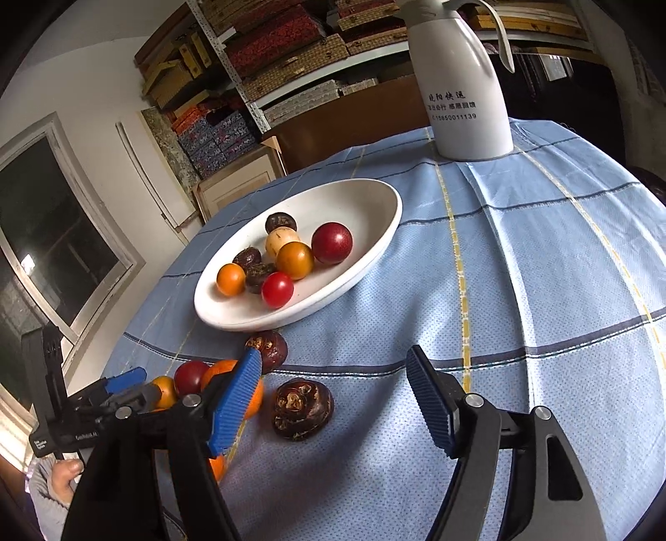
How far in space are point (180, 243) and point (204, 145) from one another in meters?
0.634

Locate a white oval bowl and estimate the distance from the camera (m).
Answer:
[374, 217], 0.280 m

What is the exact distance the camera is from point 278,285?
8.65 inches

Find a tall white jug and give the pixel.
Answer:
(465, 79)

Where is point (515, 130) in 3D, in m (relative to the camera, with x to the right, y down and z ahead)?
(0.356, -0.301, 0.341)

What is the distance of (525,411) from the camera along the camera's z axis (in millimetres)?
95

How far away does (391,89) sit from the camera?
86.6cm

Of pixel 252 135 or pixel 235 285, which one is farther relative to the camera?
pixel 252 135

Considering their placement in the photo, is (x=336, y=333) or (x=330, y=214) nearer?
(x=336, y=333)

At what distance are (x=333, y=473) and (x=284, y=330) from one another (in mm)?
133

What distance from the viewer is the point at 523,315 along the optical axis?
0.135 metres

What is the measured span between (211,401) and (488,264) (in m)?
0.204

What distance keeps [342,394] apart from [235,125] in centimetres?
151.1

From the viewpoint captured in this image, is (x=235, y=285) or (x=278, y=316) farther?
(x=235, y=285)

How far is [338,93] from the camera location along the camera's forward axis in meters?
0.974

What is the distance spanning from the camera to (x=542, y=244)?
163 mm

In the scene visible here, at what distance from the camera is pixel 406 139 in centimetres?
50.0

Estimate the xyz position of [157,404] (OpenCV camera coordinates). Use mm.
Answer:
(-165, 112, 176)

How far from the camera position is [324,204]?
0.356m
